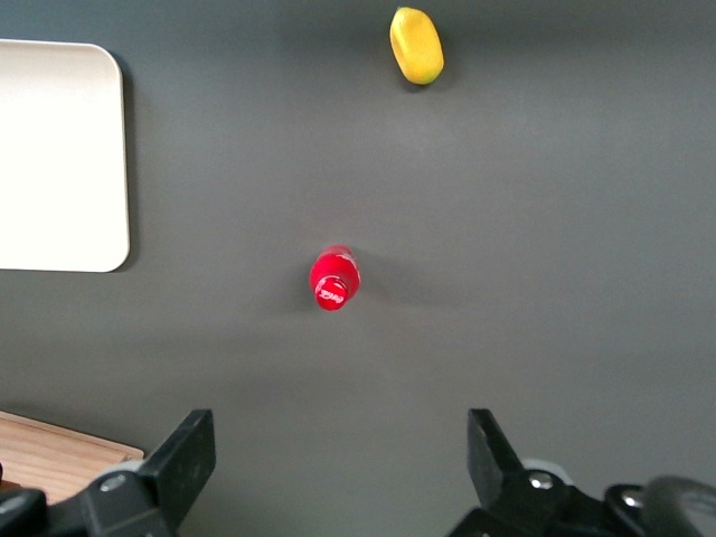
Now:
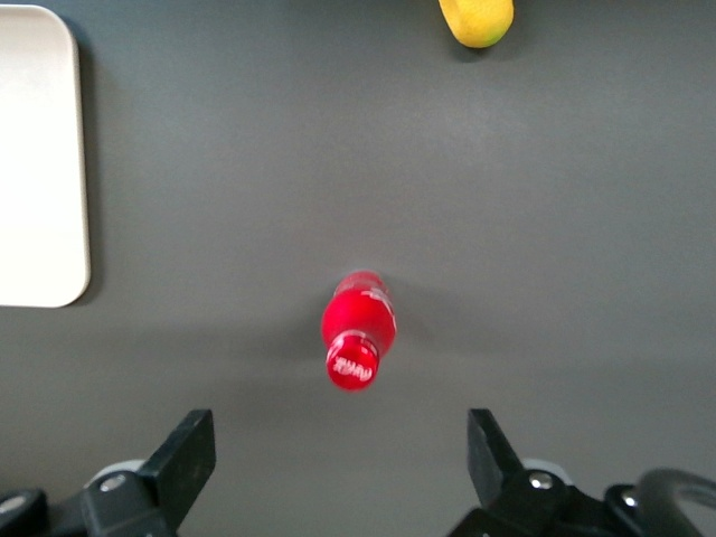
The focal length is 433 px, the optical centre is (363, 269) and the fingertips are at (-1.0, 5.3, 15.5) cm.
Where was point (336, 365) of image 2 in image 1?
[321, 294]
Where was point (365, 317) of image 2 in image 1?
[339, 270]
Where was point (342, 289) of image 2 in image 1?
[323, 254]
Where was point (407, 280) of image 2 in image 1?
[370, 251]
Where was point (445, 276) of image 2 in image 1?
[398, 249]
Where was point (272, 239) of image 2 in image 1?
[270, 221]
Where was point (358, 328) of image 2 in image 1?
[334, 274]
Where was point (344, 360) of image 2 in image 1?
[326, 292]
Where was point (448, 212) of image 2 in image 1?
[400, 201]
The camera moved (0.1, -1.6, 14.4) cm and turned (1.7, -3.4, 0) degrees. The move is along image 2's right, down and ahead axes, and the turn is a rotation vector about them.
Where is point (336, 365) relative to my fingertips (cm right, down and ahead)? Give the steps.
Same point in image 1: (321, 294)
Lens distortion: small
Without the rotation = (321, 294) rotated by (-1.7, 3.4, 0) degrees = (347, 307)
Parallax in y = 307 − 365 = -58 px
Pixels from centre = 307 − 269 = 38 px
Depth = (focal length × move down − pixels from centre × move ahead) / parallax = (433 × (-1.6) − 38 × 14.4) / (-58) = (-692.8 − 547.2) / (-58) = -1240 / (-58) = 21.4 cm
Right of the camera = (x − centre x) × depth / focal length = (336 − 363) × 21.4 / 433 = -1.3 cm
Down from the camera = (y − centre y) × depth / focal length = (365 − 269) × 21.4 / 433 = 4.7 cm
Offset = (right, down, depth) − fingertips = (-1.3, 4.7, 21.4) − (-1.0, 5.3, 15.5) = (-0.3, -0.6, 5.9) cm
Is that point where the fingertips would close? no
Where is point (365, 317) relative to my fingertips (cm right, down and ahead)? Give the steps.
Same point in image 1: (339, 270)
Lens distortion: small
Without the rotation = (339, 270) rotated by (-1.7, 3.4, 0) degrees = (365, 283)
Parallax in y = 283 − 317 = -34 px
Pixels from centre = 283 − 269 = 14 px
Depth = (focal length × move down − pixels from centre × move ahead) / parallax = (433 × (-1.6) − 14 × 14.4) / (-34) = (-692.8 − 201.6) / (-34) = -894.4 / (-34) = 26.3 cm
Right of the camera = (x − centre x) × depth / focal length = (365 − 363) × 26.3 / 433 = 0.1 cm
Down from the camera = (y − centre y) × depth / focal length = (317 − 269) × 26.3 / 433 = 2.9 cm
Offset = (right, down, depth) − fingertips = (0.1, 2.9, 26.3) − (-1.0, 5.3, 15.5) = (1.1, -2.4, 10.8) cm
Is that point where the fingertips would close? no
